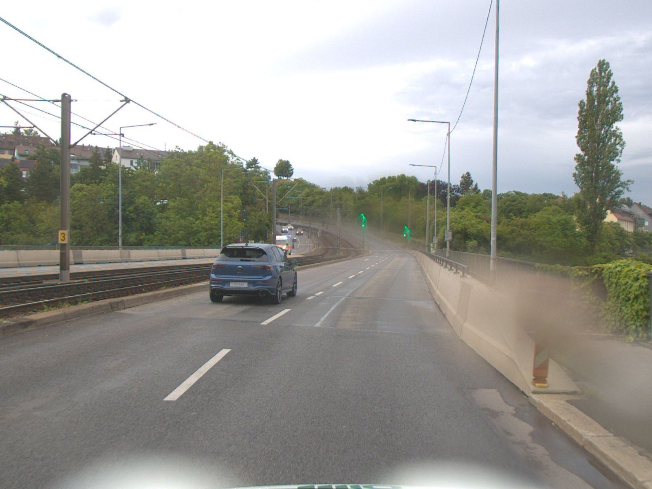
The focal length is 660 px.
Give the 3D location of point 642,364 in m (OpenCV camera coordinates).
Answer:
(3.87, 1.39, 8.12)

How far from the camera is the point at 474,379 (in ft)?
24.7

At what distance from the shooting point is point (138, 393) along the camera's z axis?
6.52 meters

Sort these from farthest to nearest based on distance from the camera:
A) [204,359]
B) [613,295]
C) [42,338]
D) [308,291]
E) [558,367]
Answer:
[308,291], [613,295], [42,338], [204,359], [558,367]

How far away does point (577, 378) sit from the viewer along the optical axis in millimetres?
7000

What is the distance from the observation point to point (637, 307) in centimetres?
1029

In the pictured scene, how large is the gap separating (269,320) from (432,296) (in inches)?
311

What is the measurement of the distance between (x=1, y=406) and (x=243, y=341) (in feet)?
14.7

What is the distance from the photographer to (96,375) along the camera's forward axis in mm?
7213

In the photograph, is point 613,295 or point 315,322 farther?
point 315,322

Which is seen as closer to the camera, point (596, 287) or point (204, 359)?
point (204, 359)

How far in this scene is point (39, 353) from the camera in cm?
837

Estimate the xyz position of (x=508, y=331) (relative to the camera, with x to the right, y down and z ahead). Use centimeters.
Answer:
(237, 108, 859)

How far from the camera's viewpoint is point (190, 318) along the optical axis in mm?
12747

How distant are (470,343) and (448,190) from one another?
42122 mm

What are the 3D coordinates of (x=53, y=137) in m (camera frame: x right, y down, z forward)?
(-8.76, -3.27, 21.03)

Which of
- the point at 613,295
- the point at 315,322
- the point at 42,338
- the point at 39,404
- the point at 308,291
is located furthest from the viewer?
the point at 308,291

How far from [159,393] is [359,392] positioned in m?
2.02

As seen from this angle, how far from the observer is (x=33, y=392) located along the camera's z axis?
6.31m

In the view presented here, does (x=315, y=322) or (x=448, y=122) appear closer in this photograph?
(x=315, y=322)

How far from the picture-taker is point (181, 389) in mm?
6713

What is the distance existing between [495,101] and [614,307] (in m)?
12.8

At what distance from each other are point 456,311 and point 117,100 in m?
13.2
